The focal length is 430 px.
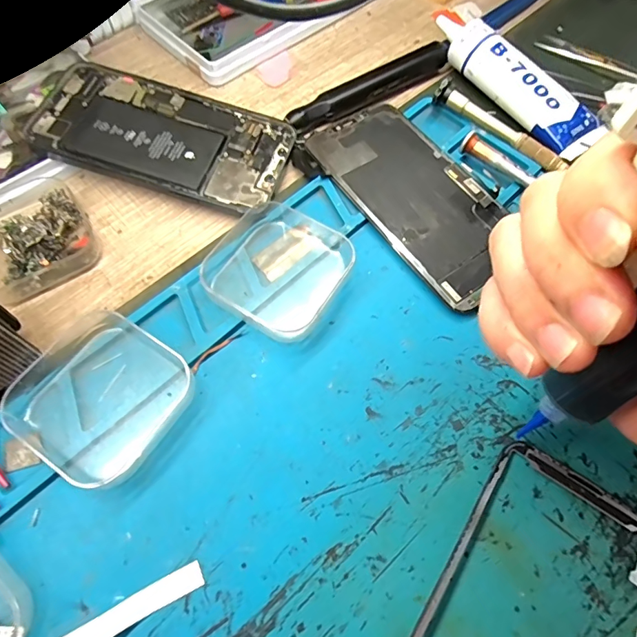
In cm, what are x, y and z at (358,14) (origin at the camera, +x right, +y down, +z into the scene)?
(3.1, -23.8, 34.1)

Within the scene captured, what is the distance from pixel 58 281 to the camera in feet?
0.75

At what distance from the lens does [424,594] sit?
16.6cm

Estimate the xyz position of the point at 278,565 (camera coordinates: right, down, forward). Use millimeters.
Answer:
(-16, 97, 170)

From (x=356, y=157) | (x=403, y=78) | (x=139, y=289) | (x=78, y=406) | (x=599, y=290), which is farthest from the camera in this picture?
(x=403, y=78)

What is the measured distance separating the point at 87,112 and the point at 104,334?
14.2 cm

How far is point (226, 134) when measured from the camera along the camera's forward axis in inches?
10.22

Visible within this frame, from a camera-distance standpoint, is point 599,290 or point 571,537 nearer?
point 599,290

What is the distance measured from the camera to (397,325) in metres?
0.22

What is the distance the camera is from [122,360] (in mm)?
205

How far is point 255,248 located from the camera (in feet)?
0.76

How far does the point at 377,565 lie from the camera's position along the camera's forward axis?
0.560ft

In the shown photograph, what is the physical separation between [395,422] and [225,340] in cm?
8.9

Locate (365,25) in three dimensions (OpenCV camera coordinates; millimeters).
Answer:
(36, -225, 333)

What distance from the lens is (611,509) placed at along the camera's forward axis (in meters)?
0.18

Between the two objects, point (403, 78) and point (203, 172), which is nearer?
point (203, 172)

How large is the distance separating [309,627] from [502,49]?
329 mm

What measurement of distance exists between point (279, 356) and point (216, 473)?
0.192 ft

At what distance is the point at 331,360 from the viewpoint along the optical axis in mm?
208

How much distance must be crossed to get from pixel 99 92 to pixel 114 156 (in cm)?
5.1

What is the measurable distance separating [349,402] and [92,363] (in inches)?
4.77

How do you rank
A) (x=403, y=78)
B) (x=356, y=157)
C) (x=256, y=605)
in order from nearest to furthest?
(x=256, y=605) < (x=356, y=157) < (x=403, y=78)

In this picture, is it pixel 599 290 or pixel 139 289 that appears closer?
pixel 599 290
